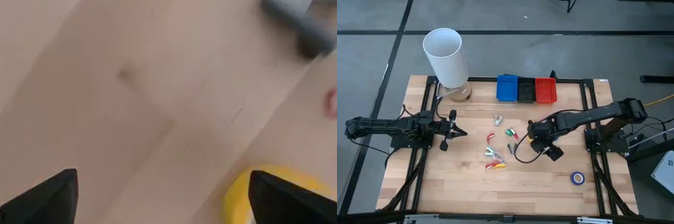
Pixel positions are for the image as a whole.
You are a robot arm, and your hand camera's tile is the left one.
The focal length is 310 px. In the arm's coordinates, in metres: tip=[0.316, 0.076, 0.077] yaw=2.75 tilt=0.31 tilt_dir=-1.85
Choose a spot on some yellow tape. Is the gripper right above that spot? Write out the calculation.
Yellow tape: at (238, 212)
Going straight down, the gripper lands at: (159, 154)
Offset right in the image ≈ 0.051 m
Offset up in the image ≈ -0.036 m
Image right, in the arm's axes = (cos(yaw), sin(yaw)) = (cos(2.75), sin(2.75)) = (-0.924, 0.382)
Image up, in the arm's axes = (-sin(yaw), cos(yaw)) = (-0.382, -0.924)
Move = offset right · image right + offset up · image up = 0.051 · (-0.924, 0.382) + (-0.036) · (-0.382, -0.924) = (-0.033, 0.053) m
Goal = tip + move = (0.316, 0.076) + (-0.033, 0.053) = (0.283, 0.129) m
Distance to move = √((-0.033)² + 0.053²) = 0.062 m
Lined up (within 0.02 m)? 0.062 ≥ 0.02, so no
